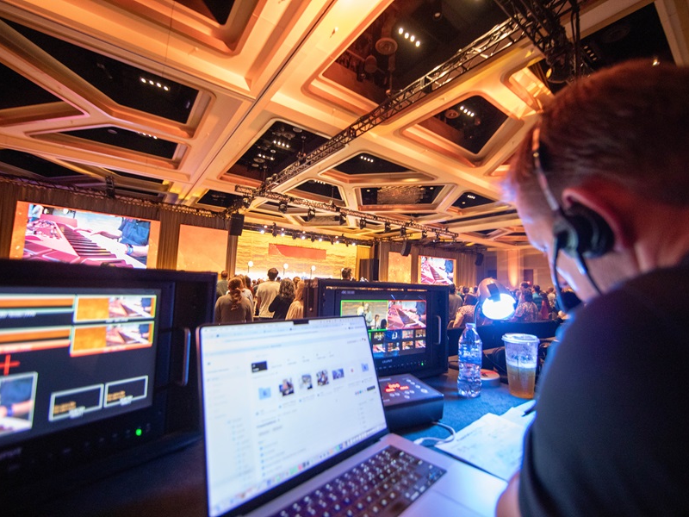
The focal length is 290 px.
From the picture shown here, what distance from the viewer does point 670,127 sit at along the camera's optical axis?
373mm

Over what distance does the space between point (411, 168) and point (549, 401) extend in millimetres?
5350

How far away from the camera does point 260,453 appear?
0.58 metres

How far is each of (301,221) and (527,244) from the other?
30.3 ft

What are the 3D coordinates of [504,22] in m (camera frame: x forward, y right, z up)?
(2.31, 1.29, 1.89)

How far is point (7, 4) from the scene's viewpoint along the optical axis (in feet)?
7.69

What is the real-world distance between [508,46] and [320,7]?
5.37 feet

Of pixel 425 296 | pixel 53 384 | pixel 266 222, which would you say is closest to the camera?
pixel 53 384

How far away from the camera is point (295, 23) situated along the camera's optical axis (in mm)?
2446

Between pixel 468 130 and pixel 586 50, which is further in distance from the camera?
pixel 468 130

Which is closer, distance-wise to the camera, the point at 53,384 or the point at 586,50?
the point at 53,384

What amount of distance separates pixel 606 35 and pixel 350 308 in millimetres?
3708

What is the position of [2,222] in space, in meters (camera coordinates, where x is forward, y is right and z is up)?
(6.17, -6.80, 0.71)

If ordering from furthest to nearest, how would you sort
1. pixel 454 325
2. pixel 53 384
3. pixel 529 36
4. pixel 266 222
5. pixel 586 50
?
pixel 266 222
pixel 454 325
pixel 586 50
pixel 529 36
pixel 53 384

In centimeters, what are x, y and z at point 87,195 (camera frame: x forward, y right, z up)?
(691, -578, 143)

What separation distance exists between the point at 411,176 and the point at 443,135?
1.19 meters

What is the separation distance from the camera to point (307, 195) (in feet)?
23.6

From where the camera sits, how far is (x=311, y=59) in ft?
9.76

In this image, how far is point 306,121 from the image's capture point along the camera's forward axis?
156 inches

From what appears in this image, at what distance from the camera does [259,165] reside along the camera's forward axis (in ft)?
20.0

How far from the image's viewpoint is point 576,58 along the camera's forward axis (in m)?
2.39

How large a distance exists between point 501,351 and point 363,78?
3544 mm

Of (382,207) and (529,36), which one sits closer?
(529,36)
